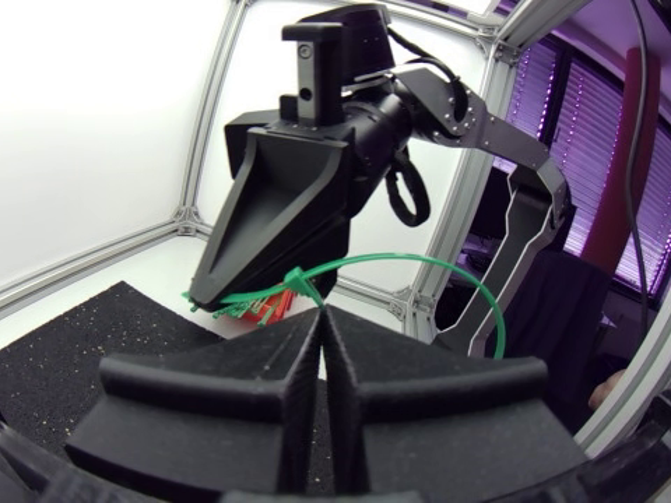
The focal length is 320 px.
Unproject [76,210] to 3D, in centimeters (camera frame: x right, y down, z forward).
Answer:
(-53.6, -7.4, 49.2)

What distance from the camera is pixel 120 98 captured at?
497 mm

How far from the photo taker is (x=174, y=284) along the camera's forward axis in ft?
2.085

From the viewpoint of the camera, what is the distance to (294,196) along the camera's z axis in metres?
0.135

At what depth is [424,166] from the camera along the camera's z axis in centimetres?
75.1

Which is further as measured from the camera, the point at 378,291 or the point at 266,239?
the point at 378,291

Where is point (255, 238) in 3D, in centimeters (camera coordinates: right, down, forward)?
(-3.0, -0.5, 11.6)

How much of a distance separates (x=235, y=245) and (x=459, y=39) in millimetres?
818

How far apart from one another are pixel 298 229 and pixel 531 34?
71.4 cm

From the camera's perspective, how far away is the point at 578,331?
2.916 feet

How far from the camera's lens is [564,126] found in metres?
2.006

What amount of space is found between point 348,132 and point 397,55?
0.713 m

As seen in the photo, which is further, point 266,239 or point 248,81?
point 248,81

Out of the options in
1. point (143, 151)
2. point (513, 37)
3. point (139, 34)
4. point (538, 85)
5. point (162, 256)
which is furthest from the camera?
point (538, 85)

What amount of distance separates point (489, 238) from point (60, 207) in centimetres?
199.3

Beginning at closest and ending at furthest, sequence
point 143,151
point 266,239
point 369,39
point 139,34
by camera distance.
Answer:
point 266,239
point 369,39
point 139,34
point 143,151

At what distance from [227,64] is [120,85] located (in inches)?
13.74

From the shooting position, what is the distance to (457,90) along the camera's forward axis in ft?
0.642

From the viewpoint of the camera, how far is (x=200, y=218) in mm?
900

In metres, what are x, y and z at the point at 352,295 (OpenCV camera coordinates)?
(0.047, 0.119, 0.847)

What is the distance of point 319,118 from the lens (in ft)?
0.428

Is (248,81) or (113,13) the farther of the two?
(248,81)

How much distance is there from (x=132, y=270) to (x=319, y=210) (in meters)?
0.671
